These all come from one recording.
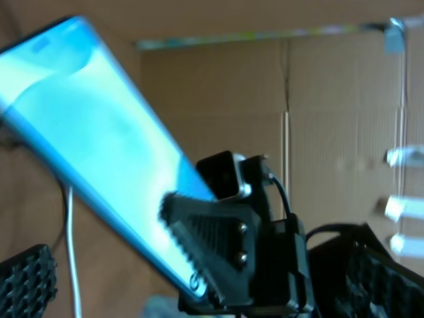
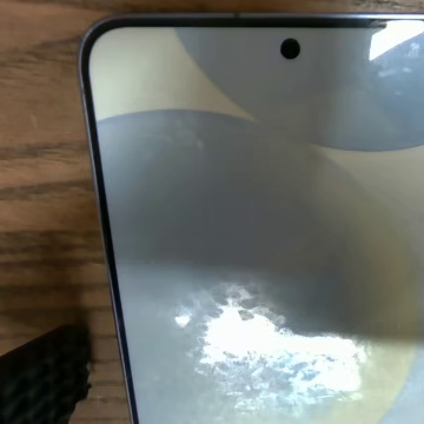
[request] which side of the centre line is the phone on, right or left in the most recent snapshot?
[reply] right
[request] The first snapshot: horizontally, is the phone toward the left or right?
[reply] left
